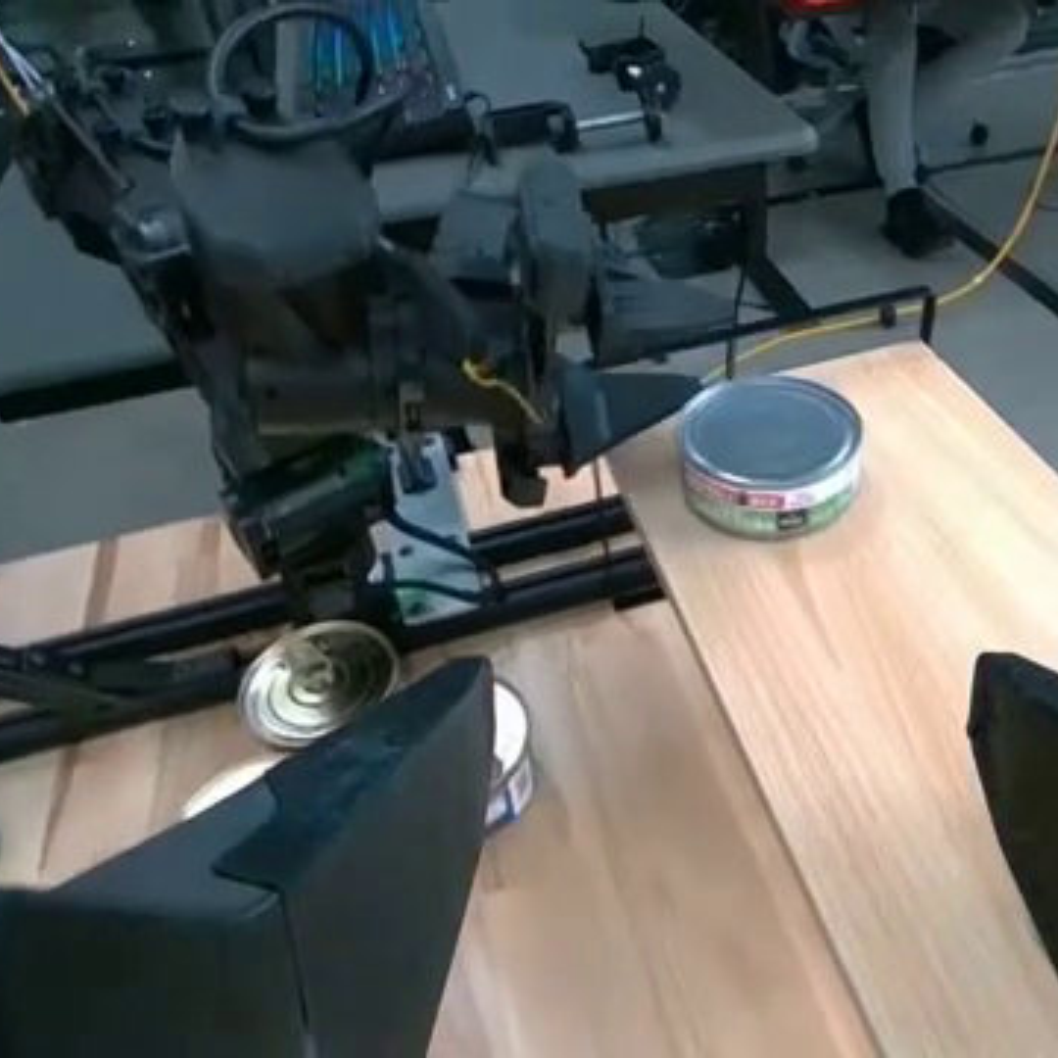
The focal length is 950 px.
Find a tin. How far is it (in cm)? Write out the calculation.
Position in the image: (771, 436)
Edge pixels: (683, 458), (859, 458)
Size in the image = 859 - 683 = 176 px
Real size ≈ 8.0 cm
Depth = focal length · real size / size in the image = 950 · 8.0 / 176 = 43.2 cm
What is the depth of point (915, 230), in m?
2.814
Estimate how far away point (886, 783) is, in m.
0.337
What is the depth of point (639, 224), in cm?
268.6
